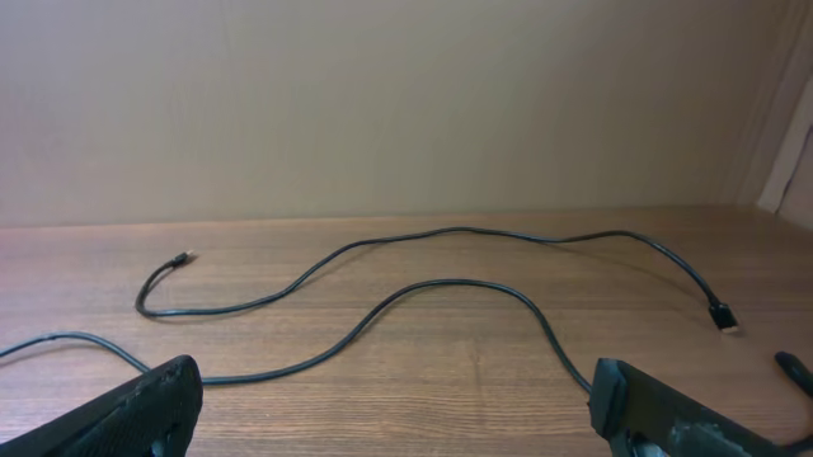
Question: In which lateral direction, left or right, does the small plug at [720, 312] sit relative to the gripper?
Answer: Right

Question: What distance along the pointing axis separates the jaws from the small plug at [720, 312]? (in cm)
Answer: 23.4 centimeters

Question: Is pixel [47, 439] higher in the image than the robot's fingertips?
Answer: No

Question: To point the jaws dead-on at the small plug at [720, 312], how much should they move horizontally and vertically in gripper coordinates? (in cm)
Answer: Right: 28.7 centimeters and down: 15.2 centimeters

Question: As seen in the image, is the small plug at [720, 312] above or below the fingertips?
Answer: Above

